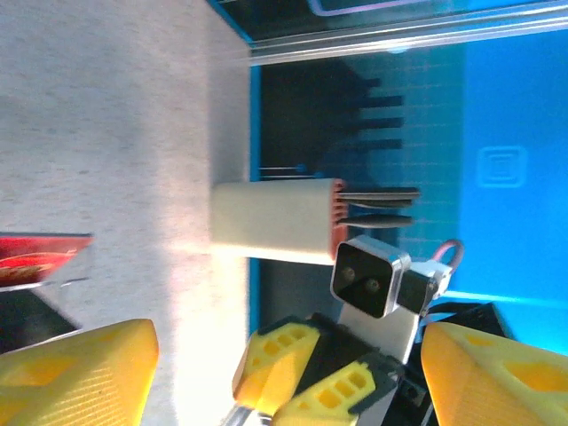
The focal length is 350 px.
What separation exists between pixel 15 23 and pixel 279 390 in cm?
33.5

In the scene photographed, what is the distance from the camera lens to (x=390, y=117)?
0.69m

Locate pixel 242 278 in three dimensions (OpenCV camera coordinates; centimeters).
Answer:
(-8.2, 13.1, 68.9)

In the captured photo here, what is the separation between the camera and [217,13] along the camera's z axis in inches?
22.46

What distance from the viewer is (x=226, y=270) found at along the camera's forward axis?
0.62 m

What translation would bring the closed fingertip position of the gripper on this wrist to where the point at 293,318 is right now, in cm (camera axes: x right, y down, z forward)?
(0.5, 3.5, 13.4)

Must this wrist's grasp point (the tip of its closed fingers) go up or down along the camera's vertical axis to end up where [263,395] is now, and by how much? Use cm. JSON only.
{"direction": "down", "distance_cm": 6.4}

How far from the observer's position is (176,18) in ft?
1.52

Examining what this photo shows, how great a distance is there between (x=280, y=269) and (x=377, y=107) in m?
0.40

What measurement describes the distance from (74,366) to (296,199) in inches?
17.86

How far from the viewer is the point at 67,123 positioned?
31.5 cm

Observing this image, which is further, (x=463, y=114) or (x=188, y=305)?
(x=463, y=114)

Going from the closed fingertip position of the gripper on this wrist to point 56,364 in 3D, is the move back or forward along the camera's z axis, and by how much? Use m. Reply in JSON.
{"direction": "back", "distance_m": 0.022}

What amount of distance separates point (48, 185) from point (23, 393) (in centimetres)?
29.5

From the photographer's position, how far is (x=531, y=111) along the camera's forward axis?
0.61m

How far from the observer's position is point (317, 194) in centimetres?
50.4

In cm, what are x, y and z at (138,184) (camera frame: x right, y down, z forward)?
(-17.2, -3.3, 40.5)

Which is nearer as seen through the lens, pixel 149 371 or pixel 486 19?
pixel 149 371

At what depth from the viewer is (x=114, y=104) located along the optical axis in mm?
366

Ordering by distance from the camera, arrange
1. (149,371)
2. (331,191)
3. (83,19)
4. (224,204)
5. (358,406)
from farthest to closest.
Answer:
1. (224,204)
2. (331,191)
3. (83,19)
4. (358,406)
5. (149,371)

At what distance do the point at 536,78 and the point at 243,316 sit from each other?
69.9cm

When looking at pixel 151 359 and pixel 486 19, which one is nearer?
pixel 151 359

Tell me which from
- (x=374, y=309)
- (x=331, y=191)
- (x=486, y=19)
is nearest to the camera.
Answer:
(x=374, y=309)

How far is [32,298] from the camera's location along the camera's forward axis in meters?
0.22

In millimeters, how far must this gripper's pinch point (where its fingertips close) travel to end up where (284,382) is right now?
121

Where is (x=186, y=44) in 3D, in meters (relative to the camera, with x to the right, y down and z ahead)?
(-0.139, -0.239, 0.490)

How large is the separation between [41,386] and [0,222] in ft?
0.89
